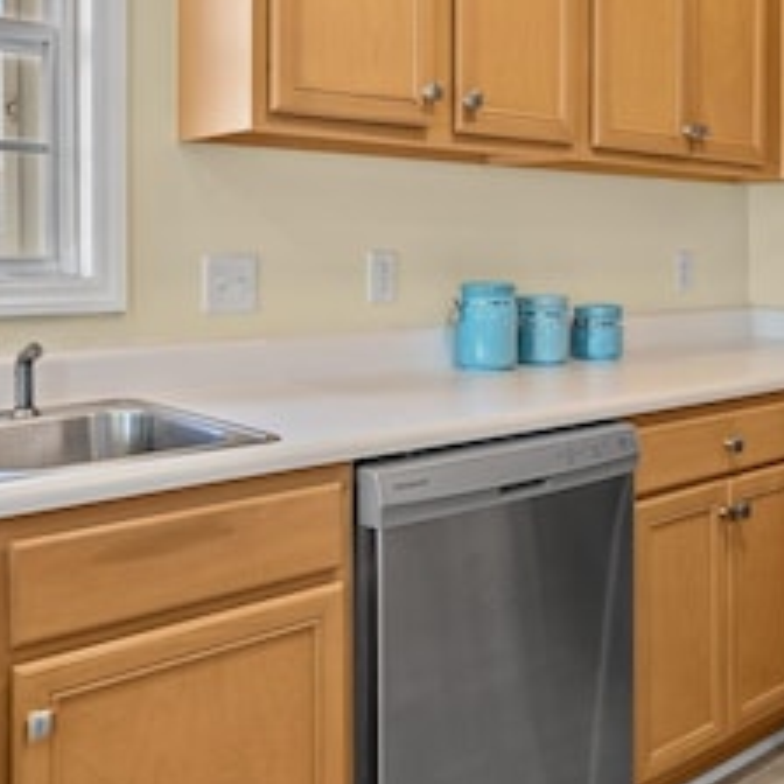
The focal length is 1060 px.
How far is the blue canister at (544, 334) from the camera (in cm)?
269.1
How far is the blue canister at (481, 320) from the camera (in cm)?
257.6
